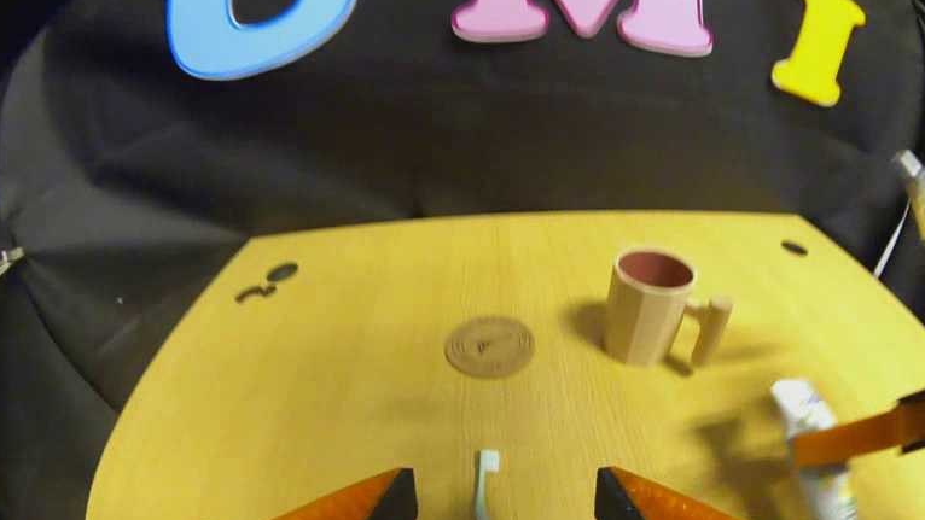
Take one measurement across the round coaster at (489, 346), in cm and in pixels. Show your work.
Real span ≈ 9.4 cm
Opposite edges: (444, 346), (533, 346)
Span in the image = 533 − 444 = 89 px
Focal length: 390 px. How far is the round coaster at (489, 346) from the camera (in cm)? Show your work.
Depth = focal length × real span / span in the image = 390 × 9.4 / 89 = 41.2 cm
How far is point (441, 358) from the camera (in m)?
0.391
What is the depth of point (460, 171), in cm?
56.4
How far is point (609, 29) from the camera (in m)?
0.370
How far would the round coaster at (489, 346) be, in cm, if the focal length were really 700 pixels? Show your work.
Depth = focal length × real span / span in the image = 700 × 9.4 / 89 = 73.9 cm
